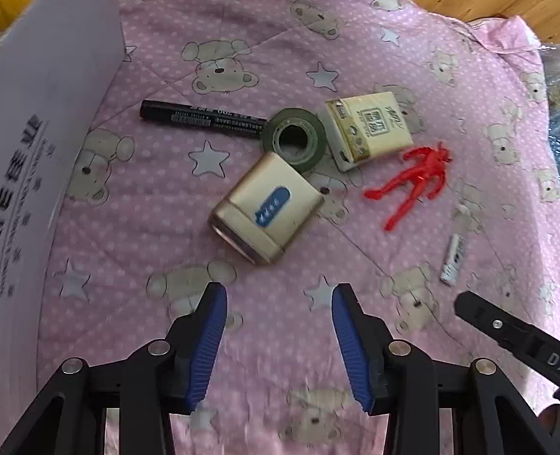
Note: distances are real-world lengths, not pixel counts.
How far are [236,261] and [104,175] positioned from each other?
112 mm

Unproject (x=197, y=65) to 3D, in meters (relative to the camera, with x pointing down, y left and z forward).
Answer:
(-0.131, 0.067, 0.212)

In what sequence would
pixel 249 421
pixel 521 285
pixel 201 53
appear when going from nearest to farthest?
1. pixel 249 421
2. pixel 201 53
3. pixel 521 285

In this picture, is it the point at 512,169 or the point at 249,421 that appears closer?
the point at 249,421

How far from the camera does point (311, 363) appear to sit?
20.6 centimetres

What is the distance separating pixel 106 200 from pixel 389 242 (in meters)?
0.220

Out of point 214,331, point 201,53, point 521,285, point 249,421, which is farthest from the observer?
point 521,285

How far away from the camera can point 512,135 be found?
1.067ft

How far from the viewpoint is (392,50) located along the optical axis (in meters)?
0.275

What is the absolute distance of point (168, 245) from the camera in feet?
0.622

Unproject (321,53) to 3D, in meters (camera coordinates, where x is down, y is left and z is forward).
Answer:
(-0.161, -0.039, 0.244)

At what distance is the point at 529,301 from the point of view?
0.297 meters

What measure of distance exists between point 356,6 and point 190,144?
25.4 cm

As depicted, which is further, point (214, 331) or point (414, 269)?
point (414, 269)

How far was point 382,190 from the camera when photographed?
234mm

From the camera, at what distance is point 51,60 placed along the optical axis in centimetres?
9.8

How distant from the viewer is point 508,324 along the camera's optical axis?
0.133 m

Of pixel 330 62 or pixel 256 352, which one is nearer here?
pixel 256 352

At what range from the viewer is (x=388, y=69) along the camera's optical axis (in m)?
0.270

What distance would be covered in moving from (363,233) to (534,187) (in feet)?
1.121

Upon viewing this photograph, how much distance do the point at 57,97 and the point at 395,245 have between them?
10.46 inches

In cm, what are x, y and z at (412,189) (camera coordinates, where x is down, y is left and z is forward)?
(-3.3, -11.9, 24.9)

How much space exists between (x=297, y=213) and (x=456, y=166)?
0.717 feet
